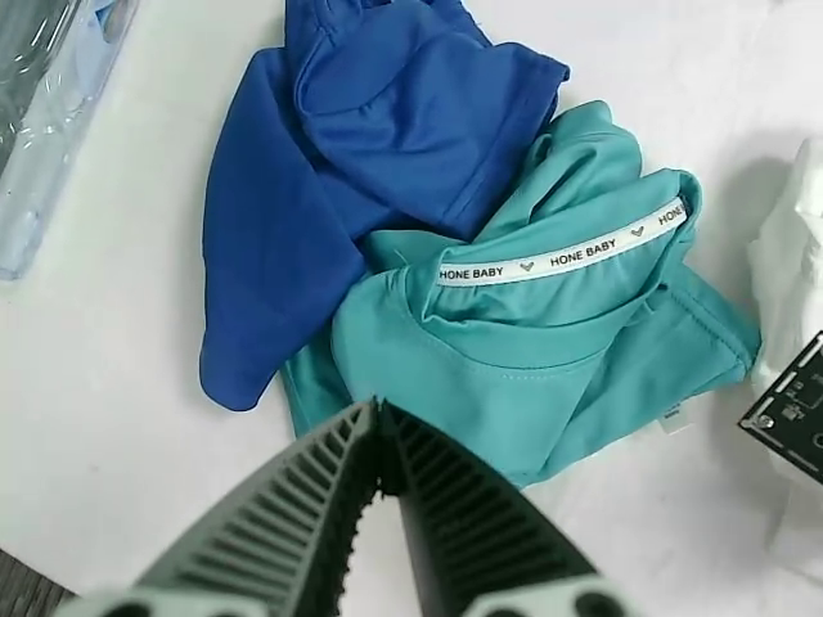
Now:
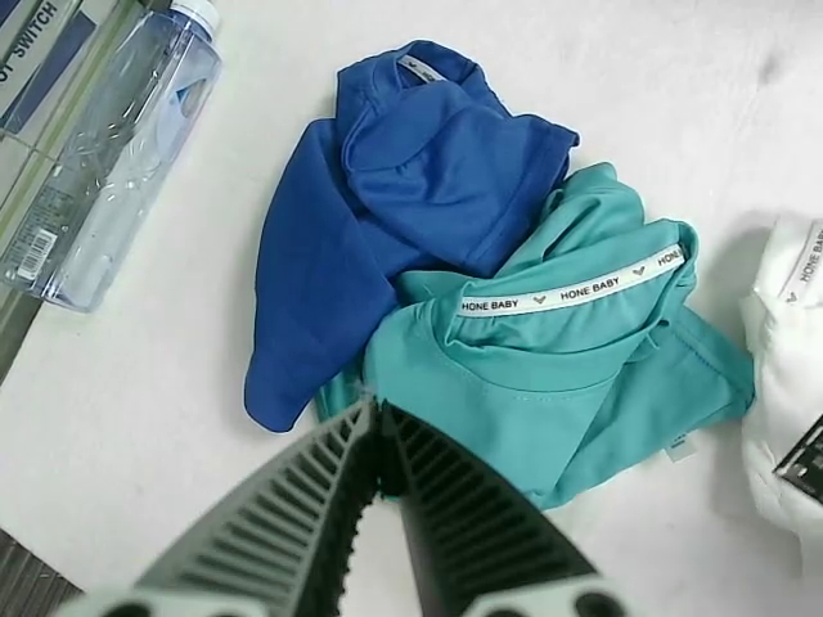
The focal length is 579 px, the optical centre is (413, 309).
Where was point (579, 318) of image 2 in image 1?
[570, 286]
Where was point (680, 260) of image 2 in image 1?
[683, 217]
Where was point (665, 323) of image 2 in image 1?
[663, 287]
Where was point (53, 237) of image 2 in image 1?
out of view
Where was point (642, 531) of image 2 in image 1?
[631, 502]
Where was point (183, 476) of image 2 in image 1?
[140, 455]
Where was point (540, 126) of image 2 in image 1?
[526, 57]
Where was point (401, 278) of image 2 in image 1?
[369, 239]
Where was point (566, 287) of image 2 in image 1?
[556, 251]
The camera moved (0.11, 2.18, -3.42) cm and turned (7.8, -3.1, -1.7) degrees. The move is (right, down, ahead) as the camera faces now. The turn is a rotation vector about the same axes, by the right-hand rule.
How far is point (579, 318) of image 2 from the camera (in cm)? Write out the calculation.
In image 1: (570, 286)
Lens distortion: small
Corrected for the turn = (570, 286) rotated by (-7.8, 3.1, 1.7) degrees = (604, 371)
Parallax in y = 371 - 318 = 53 px
Pixels from centre = 371 - 309 = 62 px
Depth = (focal length · move down - pixels from centre · move ahead) / parallax = (579 · 2.18 - 62 · (-3.42)) / 53 = (1262.22 - (-212.04)) / 53 = 1474.26 / 53 = 27.8 cm
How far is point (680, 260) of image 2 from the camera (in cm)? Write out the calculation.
In image 1: (683, 217)
Lens distortion: small
Corrected for the turn = (683, 217) rotated by (-7.8, 3.1, 1.7) degrees = (720, 304)
Parallax in y = 304 - 260 = 44 px
Pixels from centre = 304 - 309 = -5 px
Depth = (focal length · move down - pixels from centre · move ahead) / parallax = (579 · 2.18 - (-5) · (-3.42)) / 44 = (1262.22 - 17.1) / 44 = 1245.12 / 44 = 28.3 cm
